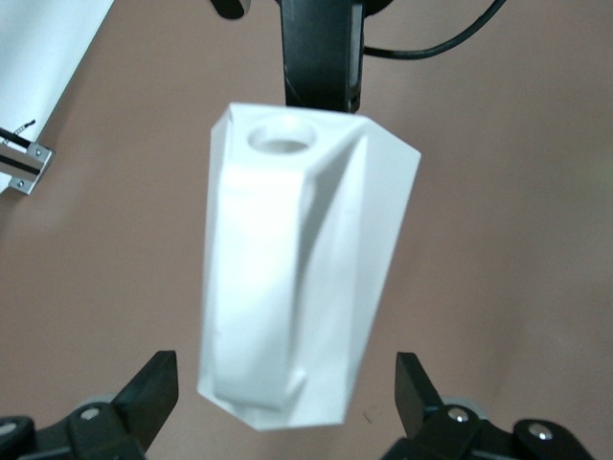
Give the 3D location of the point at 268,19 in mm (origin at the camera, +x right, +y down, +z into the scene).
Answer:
(-71, -371, 637)

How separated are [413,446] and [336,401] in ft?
0.25

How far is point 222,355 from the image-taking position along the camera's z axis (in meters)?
0.14

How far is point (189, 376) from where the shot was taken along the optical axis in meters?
0.57

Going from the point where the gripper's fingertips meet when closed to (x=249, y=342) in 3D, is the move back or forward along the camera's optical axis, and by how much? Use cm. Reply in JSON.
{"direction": "back", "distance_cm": 2.4}

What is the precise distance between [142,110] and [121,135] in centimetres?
5.5

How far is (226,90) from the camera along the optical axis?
2.044ft

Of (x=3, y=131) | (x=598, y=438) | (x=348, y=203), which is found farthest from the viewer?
(x=3, y=131)

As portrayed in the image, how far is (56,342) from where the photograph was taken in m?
0.58

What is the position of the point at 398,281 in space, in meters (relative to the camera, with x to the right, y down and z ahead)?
(0.141, 0.074, 0.585)

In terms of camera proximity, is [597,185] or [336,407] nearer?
[336,407]

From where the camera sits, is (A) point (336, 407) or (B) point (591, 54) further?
(B) point (591, 54)

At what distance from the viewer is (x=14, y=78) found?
0.62 metres

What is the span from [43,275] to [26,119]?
0.26m

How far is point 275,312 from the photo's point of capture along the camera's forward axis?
0.14 m

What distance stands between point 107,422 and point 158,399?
0.03m

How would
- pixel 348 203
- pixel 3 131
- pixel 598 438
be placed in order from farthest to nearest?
1. pixel 3 131
2. pixel 598 438
3. pixel 348 203

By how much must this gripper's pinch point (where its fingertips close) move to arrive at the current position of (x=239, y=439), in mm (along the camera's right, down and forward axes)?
(-96, 251, 399)

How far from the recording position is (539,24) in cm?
63.2

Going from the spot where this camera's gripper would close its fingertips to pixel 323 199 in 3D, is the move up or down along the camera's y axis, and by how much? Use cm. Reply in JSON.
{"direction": "up", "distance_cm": 7.5}

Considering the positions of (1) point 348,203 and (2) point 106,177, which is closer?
(1) point 348,203

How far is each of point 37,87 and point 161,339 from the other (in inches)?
18.61

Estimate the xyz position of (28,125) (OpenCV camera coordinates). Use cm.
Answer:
(-47.0, -18.2, 61.5)

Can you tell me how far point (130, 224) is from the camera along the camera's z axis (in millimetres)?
600

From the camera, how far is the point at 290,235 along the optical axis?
136mm

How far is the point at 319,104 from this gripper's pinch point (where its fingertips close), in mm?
152

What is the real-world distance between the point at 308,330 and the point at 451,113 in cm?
57.5
